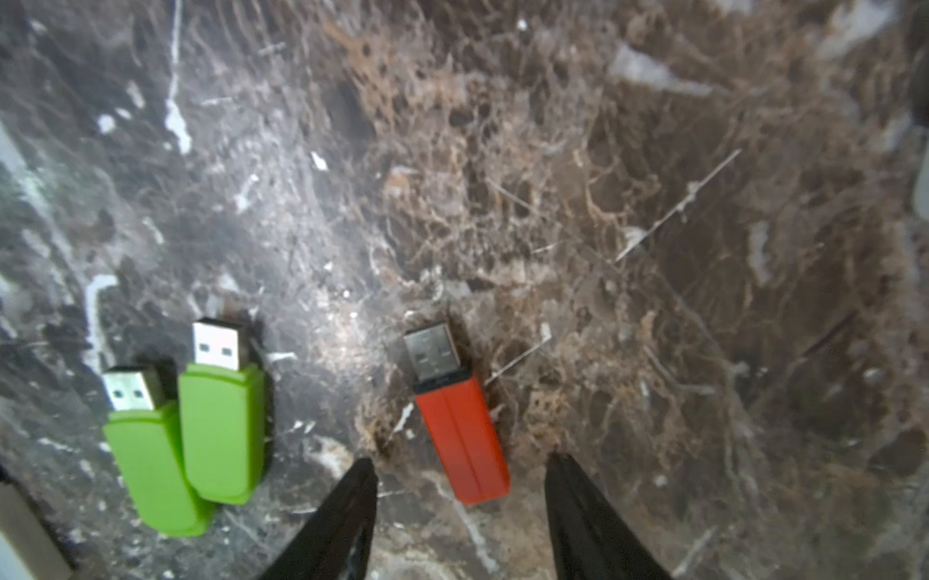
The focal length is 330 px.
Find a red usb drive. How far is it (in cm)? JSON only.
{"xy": [450, 397], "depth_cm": 8.6}
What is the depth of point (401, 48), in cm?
7.2
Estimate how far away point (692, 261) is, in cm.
8.3
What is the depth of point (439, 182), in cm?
7.9
